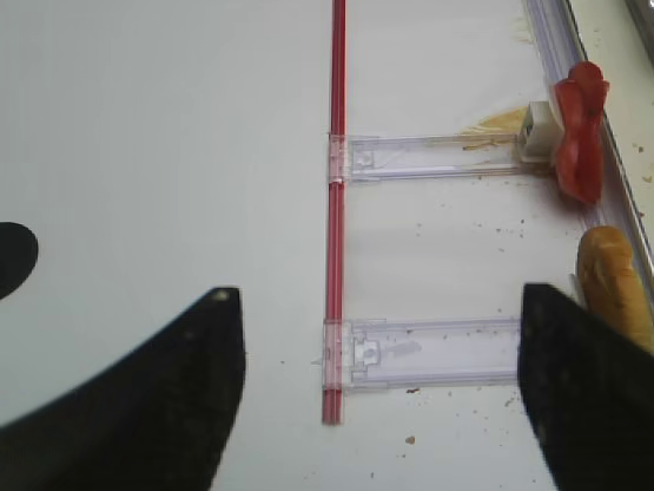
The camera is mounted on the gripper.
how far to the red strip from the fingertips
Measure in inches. The red strip is 10.5 inches away.
